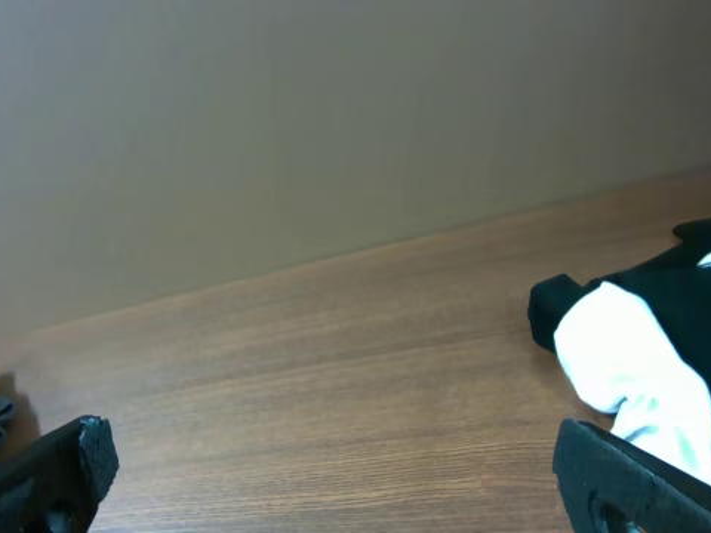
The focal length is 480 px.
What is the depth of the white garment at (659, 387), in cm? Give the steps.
Actual size: about 5.3 cm
Edge pixels: (614, 421), (688, 366)
Size in the image = sqrt((688 - 614)^2 + (421 - 366)^2) = 92 px
Depth = focal length * actual size / size in the image = 480 * 5.3 / 92 = 27.7 cm
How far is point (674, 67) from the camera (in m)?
0.492
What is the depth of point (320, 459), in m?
0.342
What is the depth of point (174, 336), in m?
0.588
